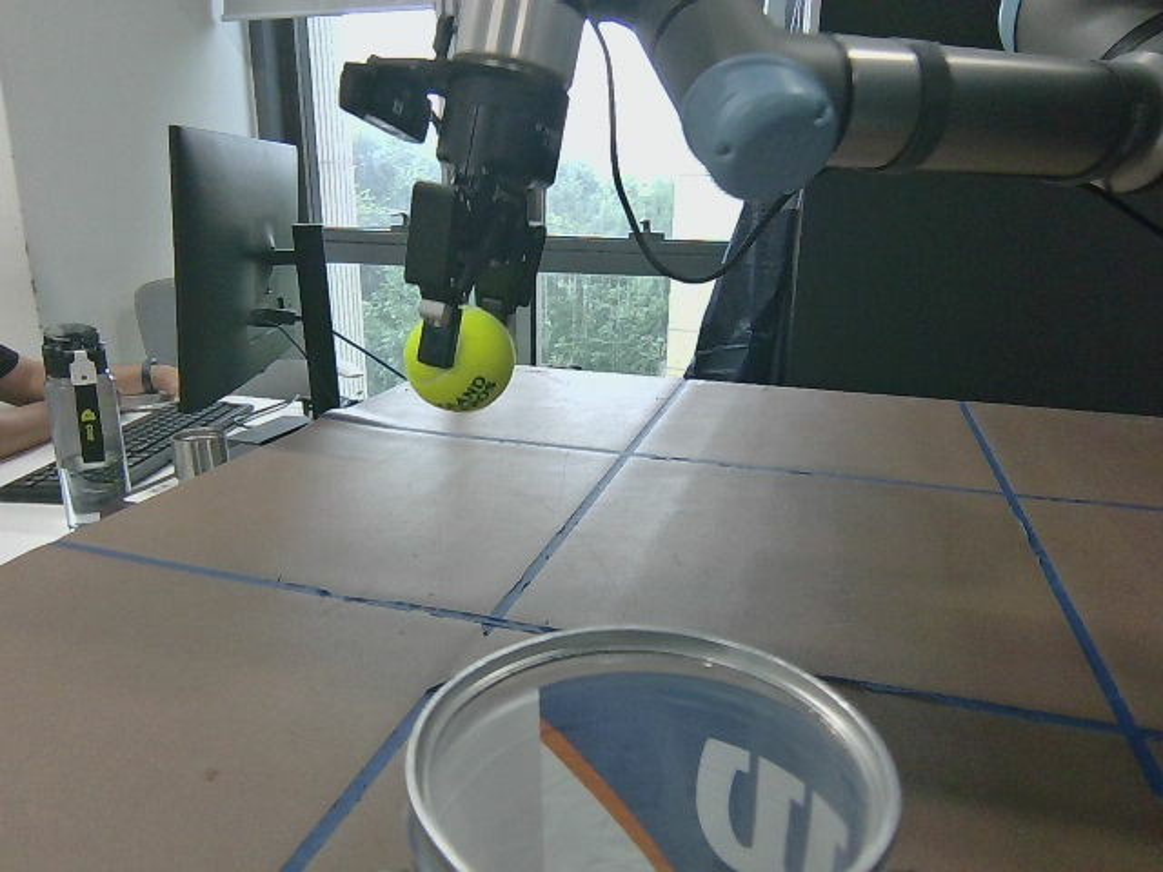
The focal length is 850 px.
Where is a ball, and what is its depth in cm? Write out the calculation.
Position in the image: (449, 391)
Edge pixels: (410, 379), (513, 344)
Size in the image = sqrt((513 - 410)**2 + (379 - 344)**2) = 109 px
True size ~ 6.6 cm
Distance from the camera = focal length * true size / size in the image = 850 * 6.6 / 109 = 51.5 cm
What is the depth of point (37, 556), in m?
0.69
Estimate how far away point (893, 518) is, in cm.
79.0
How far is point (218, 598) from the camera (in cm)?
62.8
